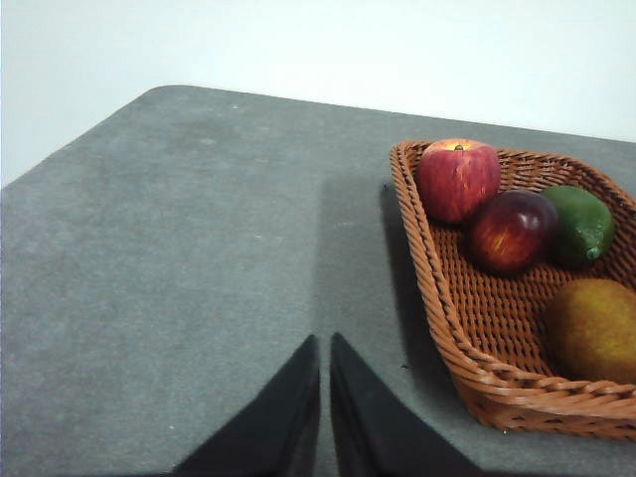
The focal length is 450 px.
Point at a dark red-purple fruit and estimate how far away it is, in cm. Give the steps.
Location: (509, 232)
Edge pixels: (482, 268), (542, 196)
Size in pixels = sqrt((542 - 482)**2 + (268 - 196)**2) = 94 px
Actual size ~ 6.7 cm
Depth = focal length * actual size / size in pixels = 450 * 6.7 / 94 = 32.1 cm
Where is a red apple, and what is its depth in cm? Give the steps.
Location: (457, 178)
Edge pixels: (458, 138), (458, 223)
Size in pixels = 223 - 138 = 85 px
Actual size ~ 7.3 cm
Depth = focal length * actual size / size in pixels = 450 * 7.3 / 85 = 38.6 cm
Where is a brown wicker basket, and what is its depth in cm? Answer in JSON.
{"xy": [434, 281], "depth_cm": 24.8}
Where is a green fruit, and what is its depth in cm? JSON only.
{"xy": [581, 224], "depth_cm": 33.7}
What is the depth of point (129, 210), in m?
0.38
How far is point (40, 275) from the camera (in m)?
0.30
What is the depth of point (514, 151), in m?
0.43
